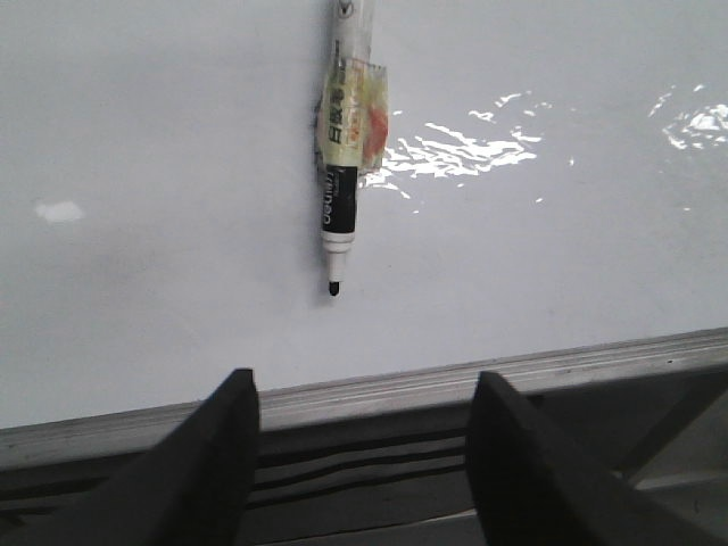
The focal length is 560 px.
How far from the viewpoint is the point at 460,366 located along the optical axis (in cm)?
27.1

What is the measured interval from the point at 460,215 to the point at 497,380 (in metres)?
0.15

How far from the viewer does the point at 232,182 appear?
24.3 centimetres

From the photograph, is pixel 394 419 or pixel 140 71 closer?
pixel 140 71

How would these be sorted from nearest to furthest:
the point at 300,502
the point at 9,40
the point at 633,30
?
the point at 9,40
the point at 633,30
the point at 300,502

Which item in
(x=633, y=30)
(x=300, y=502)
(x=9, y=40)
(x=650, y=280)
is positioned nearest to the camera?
(x=9, y=40)

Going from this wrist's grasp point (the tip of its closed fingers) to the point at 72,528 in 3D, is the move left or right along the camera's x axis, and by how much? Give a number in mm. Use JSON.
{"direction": "left", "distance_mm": 31}

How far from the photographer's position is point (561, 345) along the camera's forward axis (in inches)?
10.79

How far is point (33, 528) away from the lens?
6.1cm

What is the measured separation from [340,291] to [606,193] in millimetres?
130

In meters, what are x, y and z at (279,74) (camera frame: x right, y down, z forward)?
(-0.036, -0.074, 0.236)

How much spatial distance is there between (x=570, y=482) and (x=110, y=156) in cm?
22.0

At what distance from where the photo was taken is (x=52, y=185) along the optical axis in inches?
9.31

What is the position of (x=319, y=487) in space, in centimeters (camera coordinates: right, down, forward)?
(-3.7, 19.0, 45.3)

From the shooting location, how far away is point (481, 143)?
24.9 centimetres

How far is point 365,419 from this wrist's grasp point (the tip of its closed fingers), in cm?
16.2

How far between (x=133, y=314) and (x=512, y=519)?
0.673 ft

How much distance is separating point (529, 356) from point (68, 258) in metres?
0.21

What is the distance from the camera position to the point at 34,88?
0.23m

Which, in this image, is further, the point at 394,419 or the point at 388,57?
the point at 394,419

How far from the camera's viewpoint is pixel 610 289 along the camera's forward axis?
10.62 inches

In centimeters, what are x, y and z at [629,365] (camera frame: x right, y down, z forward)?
(13.0, 5.6, 27.7)

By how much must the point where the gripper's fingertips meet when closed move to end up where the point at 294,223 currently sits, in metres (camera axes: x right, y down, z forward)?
(-0.031, -0.045, 0.133)

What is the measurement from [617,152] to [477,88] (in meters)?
0.07

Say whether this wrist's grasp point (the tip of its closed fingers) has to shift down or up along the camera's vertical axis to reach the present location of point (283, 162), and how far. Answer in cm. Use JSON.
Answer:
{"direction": "up", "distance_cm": 7.1}

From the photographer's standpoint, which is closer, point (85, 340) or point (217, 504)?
point (217, 504)

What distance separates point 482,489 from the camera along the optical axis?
4.09 inches
